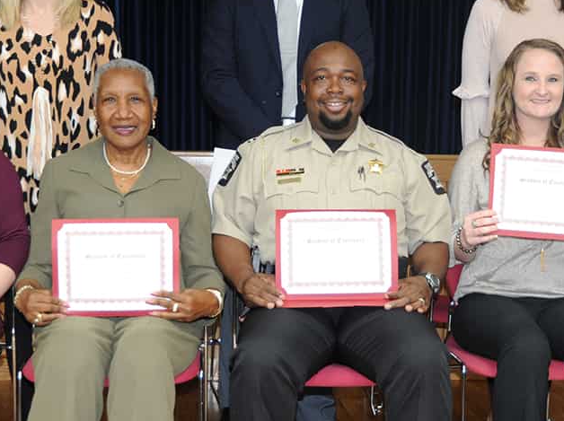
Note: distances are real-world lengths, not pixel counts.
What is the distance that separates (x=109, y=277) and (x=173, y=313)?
0.22 metres

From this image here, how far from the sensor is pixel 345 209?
9.69ft

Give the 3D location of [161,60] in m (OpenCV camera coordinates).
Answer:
(-0.98, -1.22, 7.66)

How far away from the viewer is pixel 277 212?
2898mm

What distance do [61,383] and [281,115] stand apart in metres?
1.53

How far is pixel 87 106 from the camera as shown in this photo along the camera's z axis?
11.4ft

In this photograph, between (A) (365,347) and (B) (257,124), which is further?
(B) (257,124)

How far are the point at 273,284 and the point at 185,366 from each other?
1.22 feet

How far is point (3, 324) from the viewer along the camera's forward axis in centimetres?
335

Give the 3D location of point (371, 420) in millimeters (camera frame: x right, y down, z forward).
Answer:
(414, 971, 4315)

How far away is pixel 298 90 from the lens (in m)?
3.79

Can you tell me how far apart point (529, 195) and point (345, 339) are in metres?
0.77

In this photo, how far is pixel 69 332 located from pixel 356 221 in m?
0.92

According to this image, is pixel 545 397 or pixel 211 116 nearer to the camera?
pixel 545 397

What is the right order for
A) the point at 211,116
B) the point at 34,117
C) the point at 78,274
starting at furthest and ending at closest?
1. the point at 211,116
2. the point at 34,117
3. the point at 78,274

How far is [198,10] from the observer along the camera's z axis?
756 centimetres

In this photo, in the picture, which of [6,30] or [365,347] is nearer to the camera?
[365,347]

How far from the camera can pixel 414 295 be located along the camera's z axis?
295 cm

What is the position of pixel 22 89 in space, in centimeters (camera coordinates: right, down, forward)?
(-94, -44, 346)

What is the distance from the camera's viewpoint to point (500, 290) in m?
3.19

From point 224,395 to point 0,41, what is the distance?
64.7 inches

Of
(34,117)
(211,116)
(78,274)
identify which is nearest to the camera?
(78,274)

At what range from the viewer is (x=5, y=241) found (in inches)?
120
